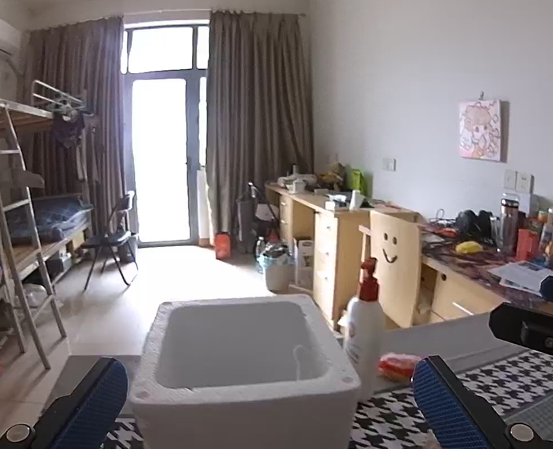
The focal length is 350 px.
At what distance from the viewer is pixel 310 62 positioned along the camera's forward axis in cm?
368.4

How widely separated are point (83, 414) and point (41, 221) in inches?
127.68

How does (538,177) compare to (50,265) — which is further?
(50,265)

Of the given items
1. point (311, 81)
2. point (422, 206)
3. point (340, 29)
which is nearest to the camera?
point (422, 206)

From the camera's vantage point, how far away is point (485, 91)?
137.8 centimetres

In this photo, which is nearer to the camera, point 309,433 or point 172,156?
point 309,433

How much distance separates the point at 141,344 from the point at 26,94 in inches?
126.20

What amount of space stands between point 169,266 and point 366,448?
3079 millimetres

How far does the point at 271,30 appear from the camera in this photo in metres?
3.52

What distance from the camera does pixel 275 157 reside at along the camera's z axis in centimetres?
380.4

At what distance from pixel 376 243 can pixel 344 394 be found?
1240mm

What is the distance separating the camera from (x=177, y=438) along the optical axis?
21.1 cm

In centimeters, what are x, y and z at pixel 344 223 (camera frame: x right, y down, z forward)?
(37.5, -1.0, 190.0)

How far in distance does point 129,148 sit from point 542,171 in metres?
3.63

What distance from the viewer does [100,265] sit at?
3.13 meters

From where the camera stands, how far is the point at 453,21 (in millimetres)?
1487

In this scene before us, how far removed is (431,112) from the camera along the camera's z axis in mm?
1816

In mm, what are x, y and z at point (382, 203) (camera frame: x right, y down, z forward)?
(750, -157, 2380)

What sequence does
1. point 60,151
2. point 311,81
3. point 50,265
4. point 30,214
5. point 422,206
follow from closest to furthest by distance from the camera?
point 30,214
point 422,206
point 50,265
point 60,151
point 311,81

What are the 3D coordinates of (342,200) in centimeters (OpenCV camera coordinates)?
(39.0, -14.4, 202.5)

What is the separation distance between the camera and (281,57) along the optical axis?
3609 mm

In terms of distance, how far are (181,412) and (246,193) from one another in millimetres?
3335

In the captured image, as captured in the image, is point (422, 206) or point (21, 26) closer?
point (422, 206)
